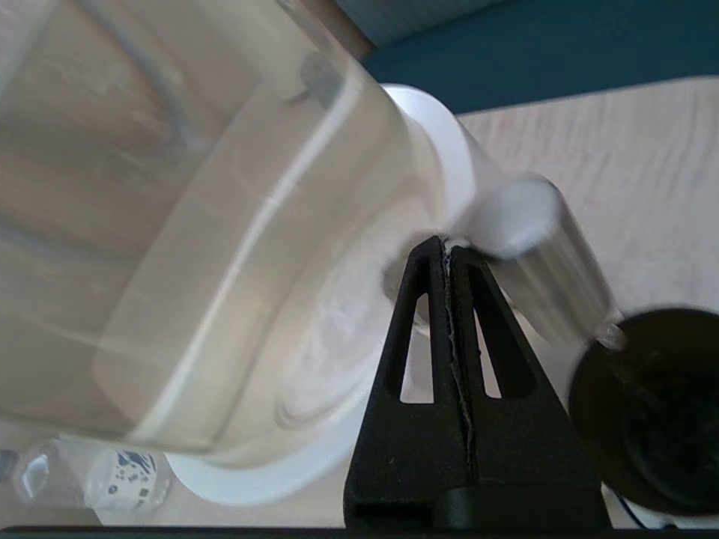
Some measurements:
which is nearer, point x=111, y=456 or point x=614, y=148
point x=614, y=148

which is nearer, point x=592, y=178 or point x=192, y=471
point x=192, y=471

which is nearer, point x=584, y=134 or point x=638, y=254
point x=638, y=254

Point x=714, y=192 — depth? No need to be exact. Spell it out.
thirty-four centimetres

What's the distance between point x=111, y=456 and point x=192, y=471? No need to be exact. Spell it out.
forty-seven centimetres

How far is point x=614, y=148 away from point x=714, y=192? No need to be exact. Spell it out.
ten centimetres

